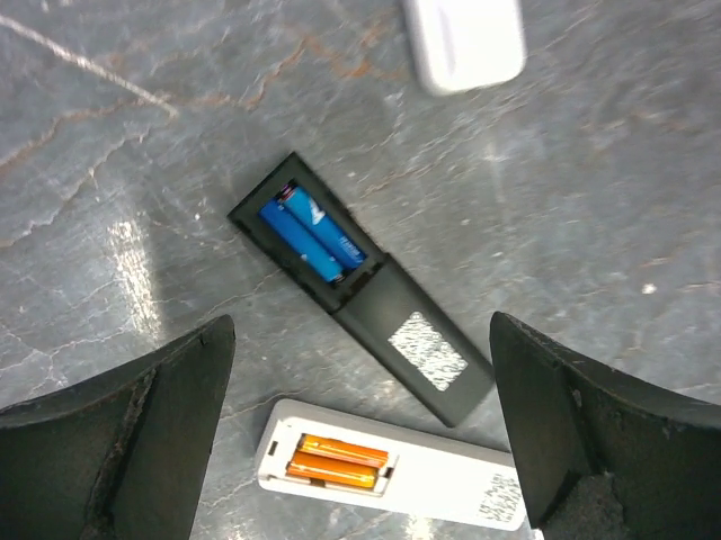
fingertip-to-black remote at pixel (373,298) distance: 4.8 centimetres.
